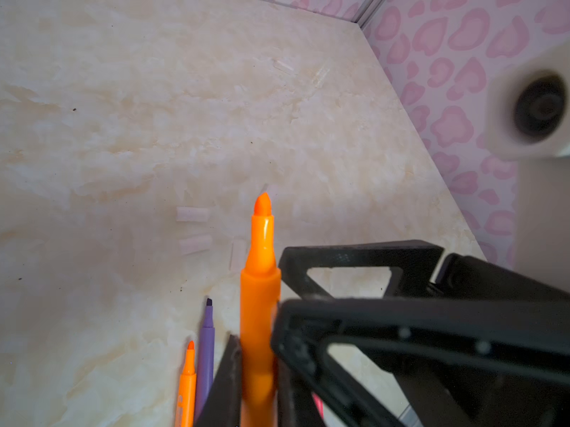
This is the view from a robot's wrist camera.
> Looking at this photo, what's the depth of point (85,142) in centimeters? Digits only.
23.7
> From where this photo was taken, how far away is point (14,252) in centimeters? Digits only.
18.1
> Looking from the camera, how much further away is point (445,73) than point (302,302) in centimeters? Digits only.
53.9
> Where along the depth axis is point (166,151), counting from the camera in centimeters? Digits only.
28.2
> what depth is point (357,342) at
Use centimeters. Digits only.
6.7
